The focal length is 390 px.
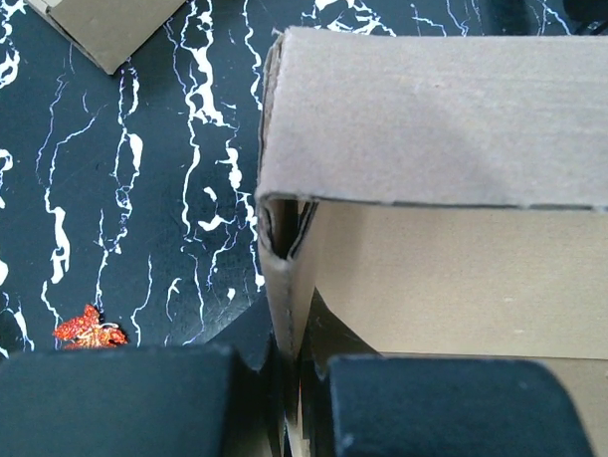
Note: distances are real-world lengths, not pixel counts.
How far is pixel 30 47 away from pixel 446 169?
0.350 meters

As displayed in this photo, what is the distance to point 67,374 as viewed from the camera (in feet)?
0.113

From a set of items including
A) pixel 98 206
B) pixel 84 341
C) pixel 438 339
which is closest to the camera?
pixel 438 339

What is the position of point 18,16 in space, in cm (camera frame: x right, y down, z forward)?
(-22.0, -16.3, 29.8)

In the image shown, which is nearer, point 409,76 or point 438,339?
point 409,76

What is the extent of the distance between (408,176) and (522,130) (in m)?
0.023

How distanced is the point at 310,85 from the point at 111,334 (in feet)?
0.767

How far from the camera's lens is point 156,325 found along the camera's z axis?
248 millimetres

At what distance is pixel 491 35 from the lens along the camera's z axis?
0.262 m

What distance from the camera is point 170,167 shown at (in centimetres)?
26.5

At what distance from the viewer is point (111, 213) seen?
0.263 m

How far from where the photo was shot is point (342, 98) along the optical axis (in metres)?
0.070

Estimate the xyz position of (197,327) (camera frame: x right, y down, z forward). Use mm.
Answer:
(-68, 63, 245)

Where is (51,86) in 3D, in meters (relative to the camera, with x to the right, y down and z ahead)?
(-0.187, -0.105, 0.285)

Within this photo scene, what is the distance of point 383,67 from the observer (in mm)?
74

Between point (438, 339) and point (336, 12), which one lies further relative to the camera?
point (336, 12)

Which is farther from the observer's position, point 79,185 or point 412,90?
point 79,185

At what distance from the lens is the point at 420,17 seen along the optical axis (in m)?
0.269

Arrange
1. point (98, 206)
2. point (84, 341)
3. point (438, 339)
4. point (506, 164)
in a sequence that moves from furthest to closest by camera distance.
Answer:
point (98, 206) → point (84, 341) → point (438, 339) → point (506, 164)

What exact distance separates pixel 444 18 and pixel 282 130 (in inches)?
10.18

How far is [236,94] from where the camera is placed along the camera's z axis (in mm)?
270

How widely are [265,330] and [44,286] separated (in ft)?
0.800
